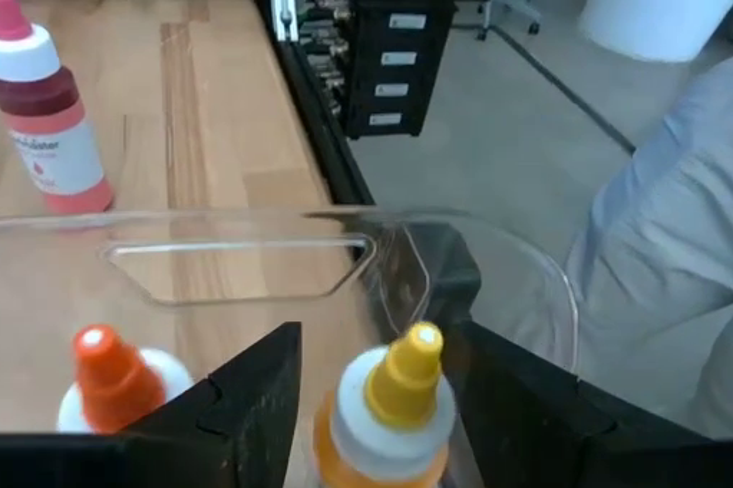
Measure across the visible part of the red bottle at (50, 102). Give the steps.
Actual span ≈ 3.5 cm
Endpoints: (6, 122), (77, 90)
Span in pixels = sqrt((77 - 6)^2 + (122 - 90)^2) = 78 px
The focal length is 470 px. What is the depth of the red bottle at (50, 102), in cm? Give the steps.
Distance from the camera = focal length * actual span / span in pixels = 470 * 3.5 / 78 = 21.1 cm
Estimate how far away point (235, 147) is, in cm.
32.5
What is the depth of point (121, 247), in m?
0.25
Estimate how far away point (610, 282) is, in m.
0.68
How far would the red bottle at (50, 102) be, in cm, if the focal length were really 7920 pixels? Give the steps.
Distance from the camera = focal length * actual span / span in pixels = 7920 * 3.5 / 78 = 355.4 cm
